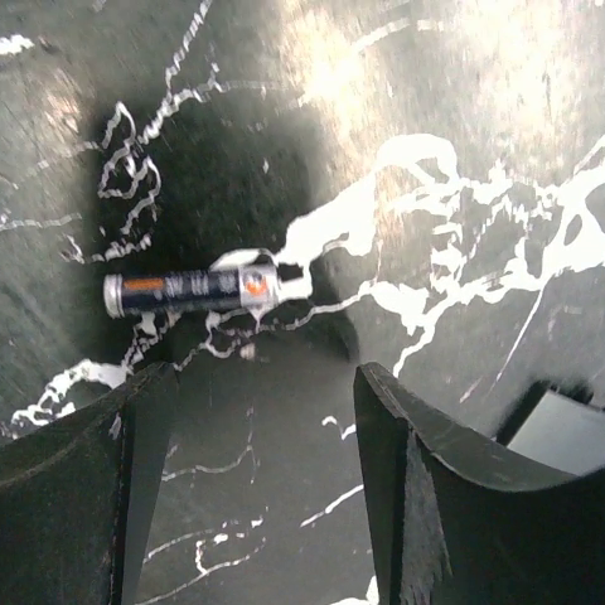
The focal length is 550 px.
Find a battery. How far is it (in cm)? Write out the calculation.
Pixel: (227, 289)
Opposite edges: (103, 297), (277, 285)
Size in the image = √((277 − 103)² + (297 − 285)²) = 174 px
Actual size ≈ 4.3 cm
Distance = focal length × actual size / size in the image = 550 × 4.3 / 174 = 13.6 cm
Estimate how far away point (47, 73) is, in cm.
11.6
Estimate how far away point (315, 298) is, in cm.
14.8
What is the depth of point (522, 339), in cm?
16.3
